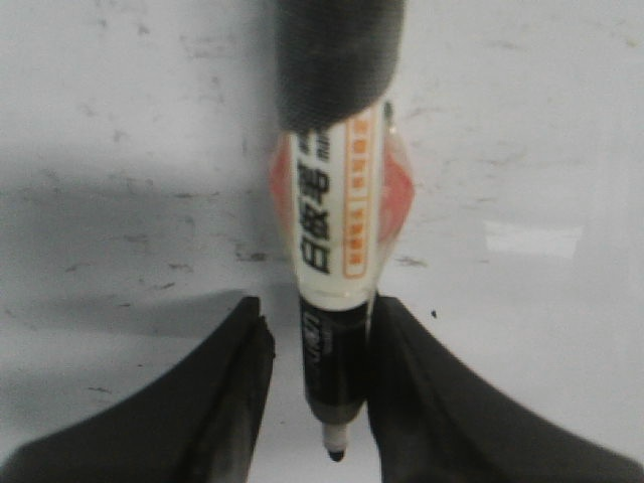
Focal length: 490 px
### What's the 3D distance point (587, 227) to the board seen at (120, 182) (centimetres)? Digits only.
11.1

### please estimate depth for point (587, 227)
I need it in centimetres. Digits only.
12.0

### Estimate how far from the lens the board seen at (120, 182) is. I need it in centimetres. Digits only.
11.5

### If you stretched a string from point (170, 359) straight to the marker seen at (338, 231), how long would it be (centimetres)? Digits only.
9.3

